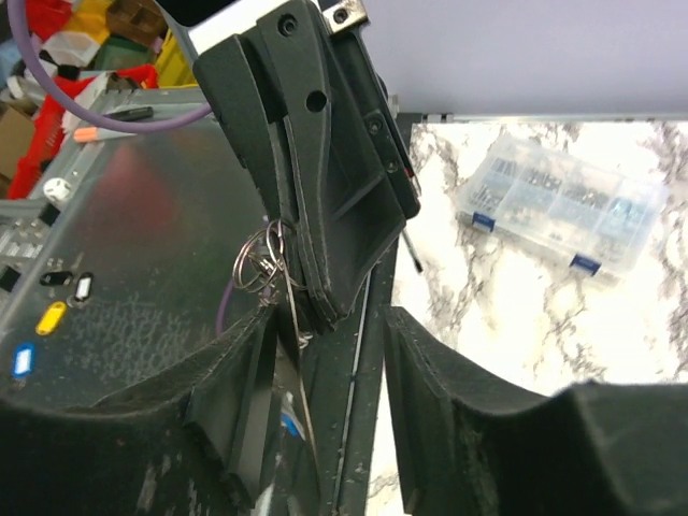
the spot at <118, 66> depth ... 196.1 cm
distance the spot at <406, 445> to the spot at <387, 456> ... 34.8 cm
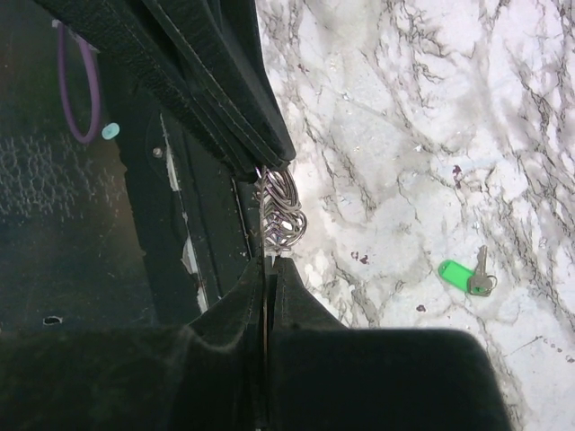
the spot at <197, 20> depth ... 7.2 cm
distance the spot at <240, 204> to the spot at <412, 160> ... 19.6 cm
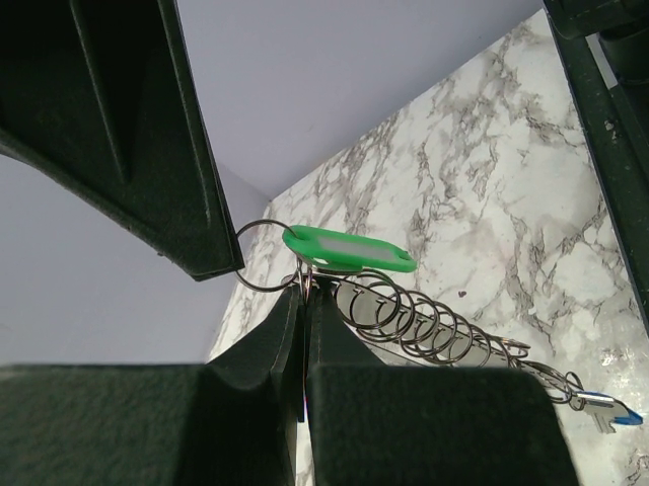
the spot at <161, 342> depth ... 75.1 cm
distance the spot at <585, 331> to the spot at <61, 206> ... 79.7 cm
